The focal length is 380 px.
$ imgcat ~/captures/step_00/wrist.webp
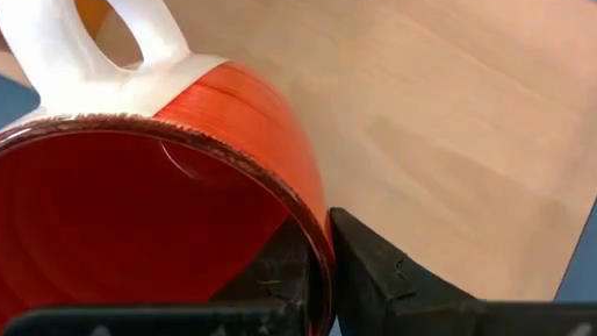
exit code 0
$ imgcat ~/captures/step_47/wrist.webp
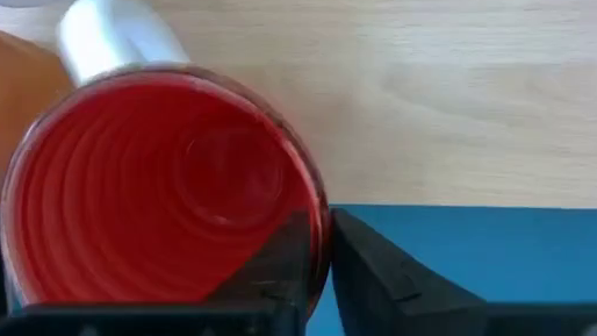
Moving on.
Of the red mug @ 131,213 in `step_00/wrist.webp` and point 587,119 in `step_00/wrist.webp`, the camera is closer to the red mug @ 131,213 in `step_00/wrist.webp`.
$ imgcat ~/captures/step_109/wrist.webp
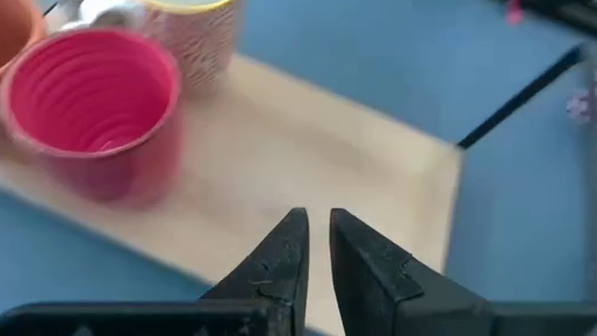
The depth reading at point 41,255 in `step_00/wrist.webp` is 111 mm.
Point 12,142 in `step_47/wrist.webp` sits 147 mm from the camera.
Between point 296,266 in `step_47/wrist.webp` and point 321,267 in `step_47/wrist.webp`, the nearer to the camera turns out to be point 296,266 in `step_47/wrist.webp`.
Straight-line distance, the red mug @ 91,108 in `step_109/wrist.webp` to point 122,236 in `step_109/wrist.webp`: 90 mm.
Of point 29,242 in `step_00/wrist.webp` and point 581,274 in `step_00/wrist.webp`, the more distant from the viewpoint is point 581,274 in `step_00/wrist.webp`.
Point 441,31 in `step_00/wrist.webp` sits 222 mm from the camera.
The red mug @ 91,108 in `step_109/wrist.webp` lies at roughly 231 mm from the camera.
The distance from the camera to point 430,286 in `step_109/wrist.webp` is 64 mm.
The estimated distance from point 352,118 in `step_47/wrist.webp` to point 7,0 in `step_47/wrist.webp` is 191 mm.
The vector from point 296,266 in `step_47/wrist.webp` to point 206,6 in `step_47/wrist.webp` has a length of 158 mm.
